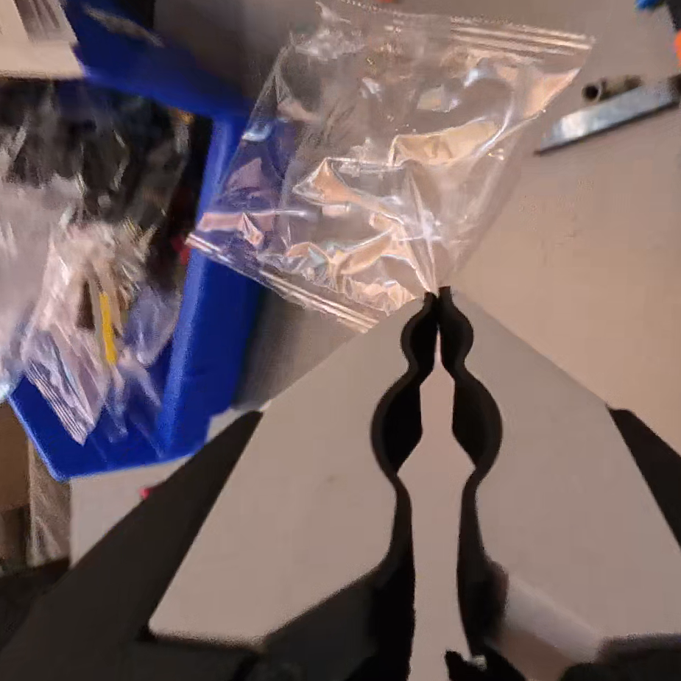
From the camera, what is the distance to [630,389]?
195 mm

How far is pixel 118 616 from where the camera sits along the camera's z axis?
0.227 feet

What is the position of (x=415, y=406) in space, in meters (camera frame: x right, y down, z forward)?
(0.015, 0.012, 0.106)

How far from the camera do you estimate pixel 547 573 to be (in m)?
0.065

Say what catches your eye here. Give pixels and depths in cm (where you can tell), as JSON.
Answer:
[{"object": "clear plastic bag", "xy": [389, 158]}, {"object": "blue bin", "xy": [159, 235], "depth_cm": 31.8}]

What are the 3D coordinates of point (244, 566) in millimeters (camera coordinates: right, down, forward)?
(-10, 27, 73)

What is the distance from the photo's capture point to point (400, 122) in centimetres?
24.3

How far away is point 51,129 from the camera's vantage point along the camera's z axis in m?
0.277

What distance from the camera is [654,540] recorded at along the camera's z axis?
0.067 m

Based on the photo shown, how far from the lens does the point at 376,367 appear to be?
0.347 feet

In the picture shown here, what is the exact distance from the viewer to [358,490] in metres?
0.081
